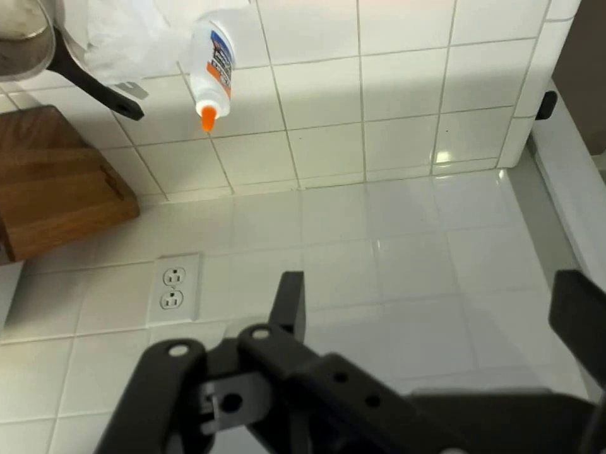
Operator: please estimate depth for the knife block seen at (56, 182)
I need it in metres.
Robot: approx. 0.613m
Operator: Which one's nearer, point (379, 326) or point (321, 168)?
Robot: point (379, 326)
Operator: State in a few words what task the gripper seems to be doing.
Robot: Possibly reaching toward a kitchen counter; unclear
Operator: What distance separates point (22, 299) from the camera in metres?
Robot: approx. 0.742m
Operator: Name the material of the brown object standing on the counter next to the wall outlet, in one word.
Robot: Wood
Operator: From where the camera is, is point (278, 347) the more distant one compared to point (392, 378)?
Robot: no
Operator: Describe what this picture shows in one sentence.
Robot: A black gripper is in front of a white tiled counter and wall, with a white glue bottle with an orange tip, a brown wooden block, a pan with a black handle, some crumpled white plastic or paper, and a wall outlet in view.
